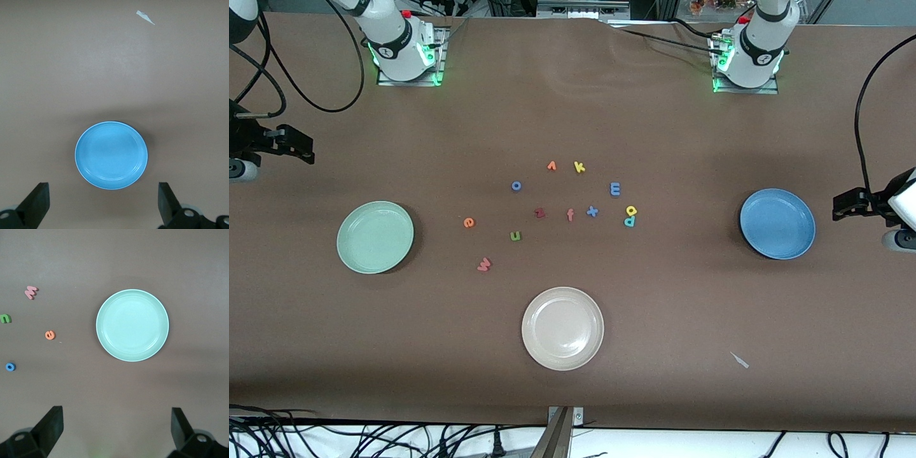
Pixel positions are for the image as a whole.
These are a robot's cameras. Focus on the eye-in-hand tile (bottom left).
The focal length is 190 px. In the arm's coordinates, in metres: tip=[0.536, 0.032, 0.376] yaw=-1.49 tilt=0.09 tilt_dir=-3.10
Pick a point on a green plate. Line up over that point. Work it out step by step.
Green plate: pixel (133, 325)
Going straight down, the gripper lands at: (126, 338)
Error right in the image ≈ 0.019 m
Error up in the image ≈ 0.038 m
Image right, in the arm's axes = (cos(yaw), sin(yaw)) = (cos(-1.49), sin(-1.49)) = (0.081, -0.997)
Image up, in the arm's axes = (-sin(yaw), cos(yaw)) = (0.997, 0.081)
Move = error right · image right + error up · image up = 0.019 · (0.081, -0.997) + 0.038 · (0.997, 0.081) = (0.039, -0.016) m
New position = tip + move = (0.536, 0.032) + (0.039, -0.016) = (0.575, 0.016) m
Length of the move = √(0.039² + (-0.016)²) = 0.042 m
Already lined up (within 0.02 m)? 0.042 ≥ 0.02, so no
